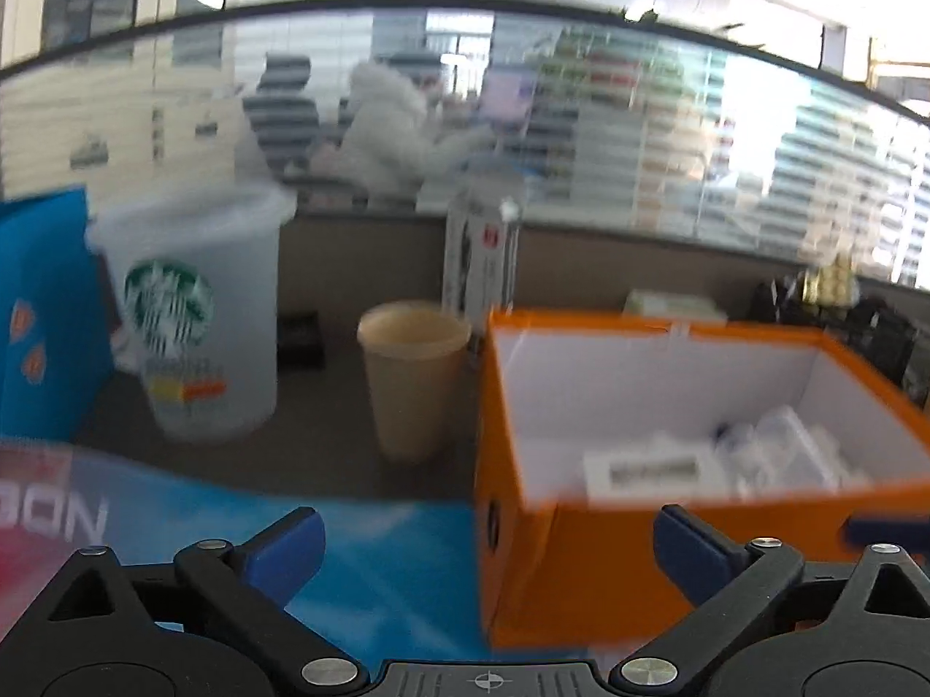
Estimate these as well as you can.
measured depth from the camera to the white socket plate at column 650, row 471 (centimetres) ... 32.1
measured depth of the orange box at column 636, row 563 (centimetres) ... 21.9
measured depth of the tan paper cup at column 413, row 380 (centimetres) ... 34.6
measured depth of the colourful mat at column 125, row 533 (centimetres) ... 27.4
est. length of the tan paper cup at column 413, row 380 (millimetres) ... 117
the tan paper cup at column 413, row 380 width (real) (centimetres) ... 6.2
